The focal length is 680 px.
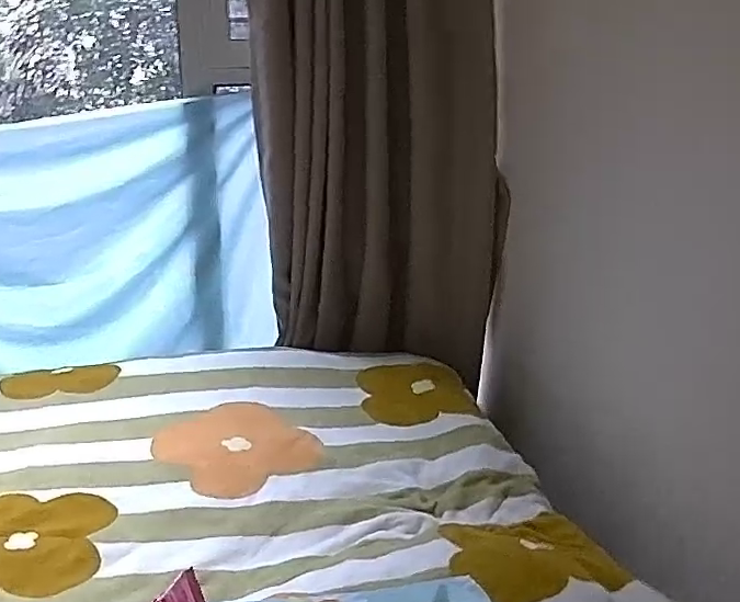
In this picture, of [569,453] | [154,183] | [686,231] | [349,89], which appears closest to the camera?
[686,231]

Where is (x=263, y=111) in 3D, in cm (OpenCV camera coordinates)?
(-20.8, -42.2, 143.2)

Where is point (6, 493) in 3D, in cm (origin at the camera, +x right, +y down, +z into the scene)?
(-58.6, 29.5, 94.1)

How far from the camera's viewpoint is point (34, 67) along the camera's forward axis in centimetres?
145.5

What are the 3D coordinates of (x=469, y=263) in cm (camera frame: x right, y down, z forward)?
(23.3, -9.3, 157.0)

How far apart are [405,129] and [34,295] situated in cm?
98.9

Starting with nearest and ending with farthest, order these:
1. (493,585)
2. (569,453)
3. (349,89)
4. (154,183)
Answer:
(493,585) → (569,453) → (349,89) → (154,183)

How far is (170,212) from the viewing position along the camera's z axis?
161.1 cm

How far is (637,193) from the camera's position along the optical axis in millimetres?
1041

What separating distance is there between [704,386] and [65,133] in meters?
1.43

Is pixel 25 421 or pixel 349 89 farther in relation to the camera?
pixel 349 89

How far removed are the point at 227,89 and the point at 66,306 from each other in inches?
26.99

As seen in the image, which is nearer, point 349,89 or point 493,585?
point 493,585

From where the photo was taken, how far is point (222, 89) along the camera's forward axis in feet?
5.20

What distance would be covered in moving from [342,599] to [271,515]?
1.385 ft

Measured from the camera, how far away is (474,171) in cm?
151.6

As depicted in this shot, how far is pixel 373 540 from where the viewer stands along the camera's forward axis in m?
0.90

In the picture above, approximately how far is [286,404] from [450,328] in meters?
0.52

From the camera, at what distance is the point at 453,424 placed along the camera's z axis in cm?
122.1

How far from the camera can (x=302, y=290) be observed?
156.0cm

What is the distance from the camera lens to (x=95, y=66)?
4.935ft

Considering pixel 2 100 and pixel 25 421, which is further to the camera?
pixel 2 100

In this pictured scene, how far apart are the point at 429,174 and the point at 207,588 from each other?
1.05 meters
